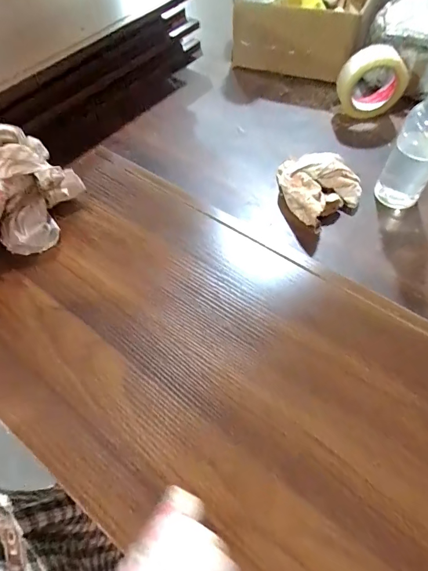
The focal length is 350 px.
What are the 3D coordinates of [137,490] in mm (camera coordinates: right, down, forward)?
(-69, 185, 320)

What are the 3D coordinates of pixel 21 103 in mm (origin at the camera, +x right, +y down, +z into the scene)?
(-319, -302, 587)

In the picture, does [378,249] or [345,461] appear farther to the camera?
[378,249]

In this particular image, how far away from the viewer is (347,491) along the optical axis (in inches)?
12.18

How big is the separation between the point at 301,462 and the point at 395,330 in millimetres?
167

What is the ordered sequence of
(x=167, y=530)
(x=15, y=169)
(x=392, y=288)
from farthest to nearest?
(x=392, y=288)
(x=15, y=169)
(x=167, y=530)

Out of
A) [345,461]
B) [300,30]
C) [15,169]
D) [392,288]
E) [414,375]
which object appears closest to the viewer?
[345,461]

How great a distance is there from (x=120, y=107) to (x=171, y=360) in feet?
2.065

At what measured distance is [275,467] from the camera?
12.68 inches

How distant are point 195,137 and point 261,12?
24.8cm

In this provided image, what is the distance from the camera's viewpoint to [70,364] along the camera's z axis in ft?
1.249

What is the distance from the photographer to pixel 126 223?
1.621 feet

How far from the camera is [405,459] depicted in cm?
31.8

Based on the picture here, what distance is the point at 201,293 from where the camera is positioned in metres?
0.414

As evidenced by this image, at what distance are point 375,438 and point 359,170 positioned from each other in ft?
1.429

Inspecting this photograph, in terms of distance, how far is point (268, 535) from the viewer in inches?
11.63

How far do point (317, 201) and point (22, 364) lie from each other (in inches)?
16.65

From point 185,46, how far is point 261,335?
2.140 ft

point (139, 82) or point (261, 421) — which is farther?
point (139, 82)

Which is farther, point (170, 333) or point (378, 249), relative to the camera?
point (378, 249)

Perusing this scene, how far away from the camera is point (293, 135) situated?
2.070ft

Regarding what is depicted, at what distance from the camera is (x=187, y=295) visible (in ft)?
1.354

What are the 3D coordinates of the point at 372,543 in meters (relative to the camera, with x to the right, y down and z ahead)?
(0.129, 0.210, 0.289)
